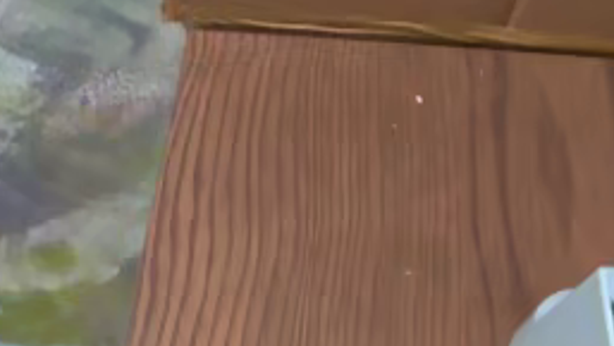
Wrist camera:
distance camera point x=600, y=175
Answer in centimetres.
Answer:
Point x=600, y=175 sits about 45.2 centimetres away.
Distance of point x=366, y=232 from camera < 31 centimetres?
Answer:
no
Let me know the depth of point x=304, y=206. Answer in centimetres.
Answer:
The depth is 42.8 centimetres.
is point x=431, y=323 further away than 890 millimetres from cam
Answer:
no
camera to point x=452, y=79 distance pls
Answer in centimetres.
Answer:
About 48.9 centimetres.
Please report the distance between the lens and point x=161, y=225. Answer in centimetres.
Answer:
Its depth is about 41.5 centimetres.
